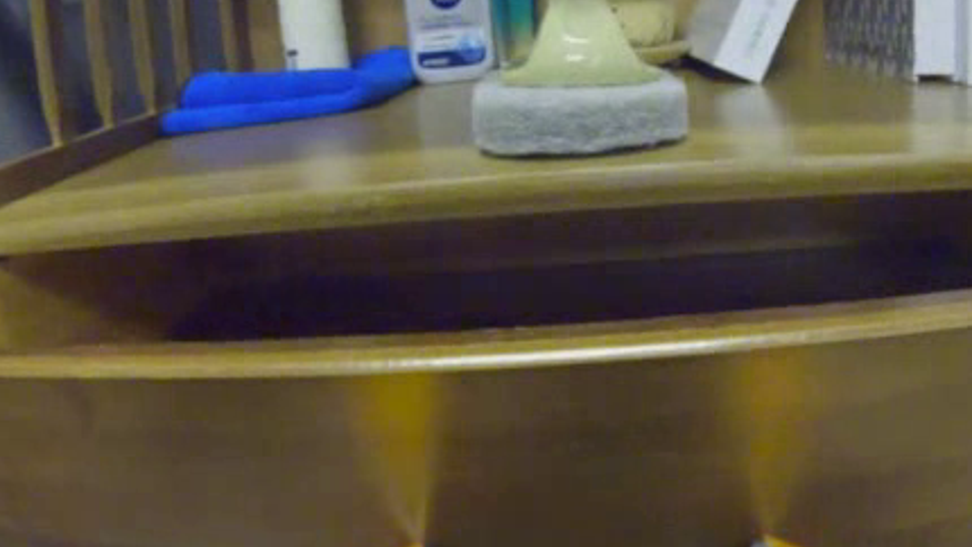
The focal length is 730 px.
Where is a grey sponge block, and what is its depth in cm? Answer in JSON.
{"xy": [525, 118], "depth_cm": 22.3}
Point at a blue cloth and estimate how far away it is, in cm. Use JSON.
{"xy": [233, 96], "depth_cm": 39.6}
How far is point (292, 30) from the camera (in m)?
0.441
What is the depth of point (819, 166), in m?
0.210
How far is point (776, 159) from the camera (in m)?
0.212
